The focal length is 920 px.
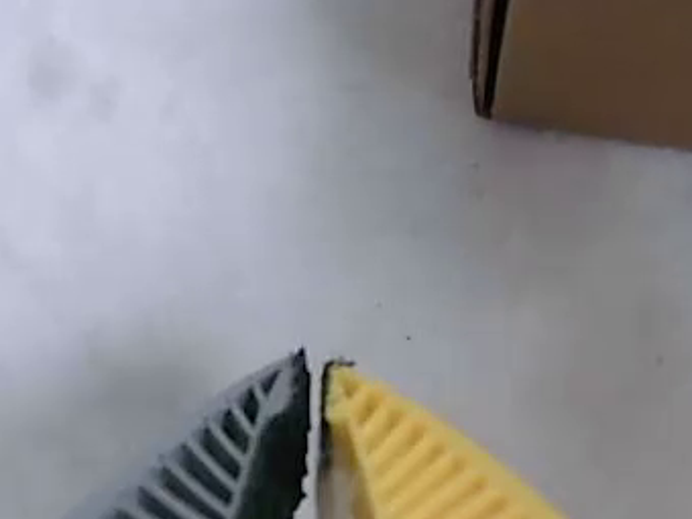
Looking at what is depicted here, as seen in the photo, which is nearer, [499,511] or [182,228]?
[499,511]

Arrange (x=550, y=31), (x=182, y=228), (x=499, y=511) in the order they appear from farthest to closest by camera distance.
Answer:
(x=182, y=228) > (x=550, y=31) > (x=499, y=511)

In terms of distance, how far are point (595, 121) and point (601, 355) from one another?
4.6 cm

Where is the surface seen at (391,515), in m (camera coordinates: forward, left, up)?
(0.102, -0.005, -0.028)

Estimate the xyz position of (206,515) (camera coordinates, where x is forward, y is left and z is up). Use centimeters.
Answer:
(10.0, 1.5, -2.8)

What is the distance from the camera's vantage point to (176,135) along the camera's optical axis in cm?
19.5

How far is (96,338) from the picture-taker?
0.175m

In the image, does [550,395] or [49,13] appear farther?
[49,13]

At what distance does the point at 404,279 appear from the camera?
0.177 m

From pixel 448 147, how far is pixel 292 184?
3.3cm

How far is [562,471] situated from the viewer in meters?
0.159

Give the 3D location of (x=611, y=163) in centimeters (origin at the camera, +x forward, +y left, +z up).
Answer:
(18.6, -5.4, 2.0)

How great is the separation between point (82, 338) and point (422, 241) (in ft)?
0.221

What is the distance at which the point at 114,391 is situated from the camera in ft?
0.558

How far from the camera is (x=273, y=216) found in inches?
7.28

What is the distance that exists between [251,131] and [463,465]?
107 millimetres

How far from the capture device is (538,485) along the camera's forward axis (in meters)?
0.158

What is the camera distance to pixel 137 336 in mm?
175

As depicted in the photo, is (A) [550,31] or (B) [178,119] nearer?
(A) [550,31]

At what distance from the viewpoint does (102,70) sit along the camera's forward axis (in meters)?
0.204

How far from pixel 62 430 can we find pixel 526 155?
10.4 cm

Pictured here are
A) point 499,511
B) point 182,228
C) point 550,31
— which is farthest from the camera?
point 182,228
